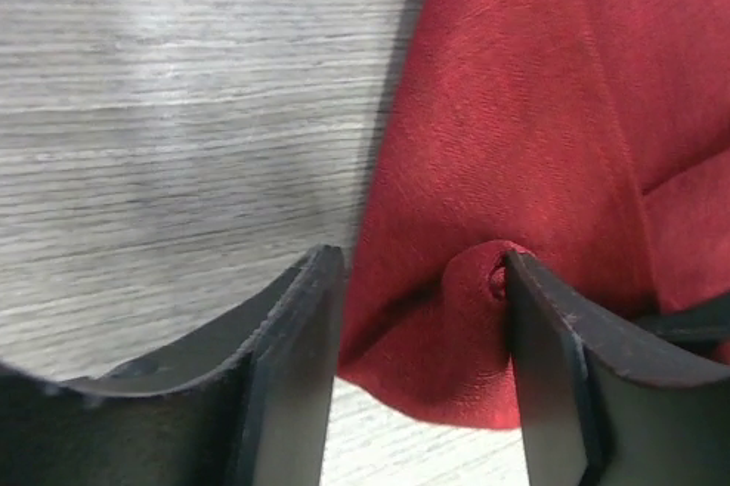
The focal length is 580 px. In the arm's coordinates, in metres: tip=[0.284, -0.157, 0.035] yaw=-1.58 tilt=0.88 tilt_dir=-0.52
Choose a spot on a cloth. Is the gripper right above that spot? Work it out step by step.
Cloth: at (646, 77)
Going straight down, the gripper lands at: (393, 253)
Gap right in the picture ≈ 0.104 m
Gap up in the picture ≈ 0.052 m
Picture right, in the arm's axes = (cos(yaw), sin(yaw)) = (cos(-1.58), sin(-1.58)) = (-0.009, -1.000)
Picture up, in the arm's axes = (-sin(yaw), cos(yaw)) = (1.000, -0.009)
Move = gap right × picture right + gap up × picture up = 0.104 × (-0.009, -1.000) + 0.052 × (1.000, -0.009) = (0.051, -0.104) m
Target = tip + move = (0.284, -0.157) + (0.051, -0.104) = (0.335, -0.261) m
Length of the move = √(0.051² + (-0.104)²) = 0.116 m
Lined up (within 0.02 m)? 0.116 ≥ 0.02, so no
